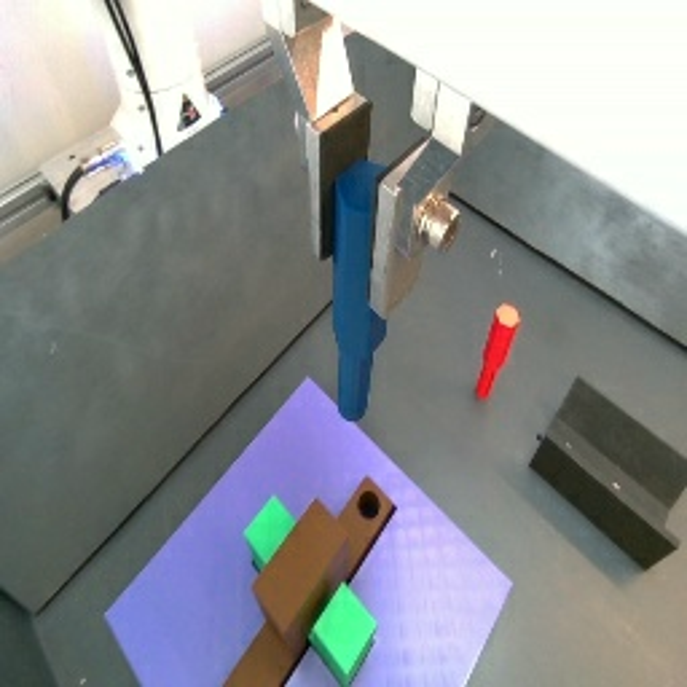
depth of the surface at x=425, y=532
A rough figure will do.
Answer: 36 cm.
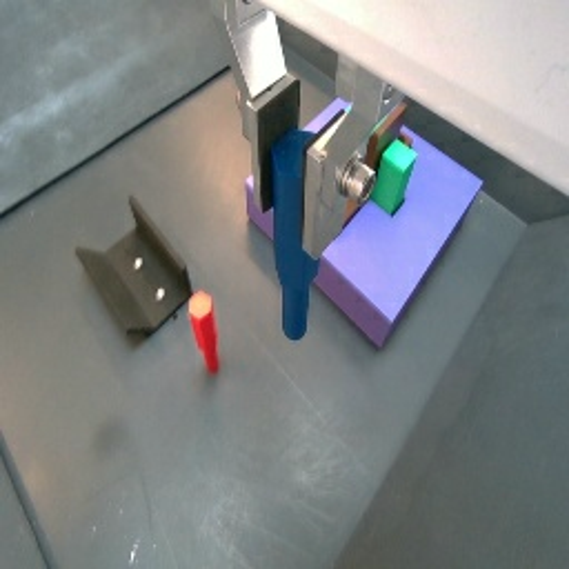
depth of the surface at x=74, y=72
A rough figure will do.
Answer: 53 cm.
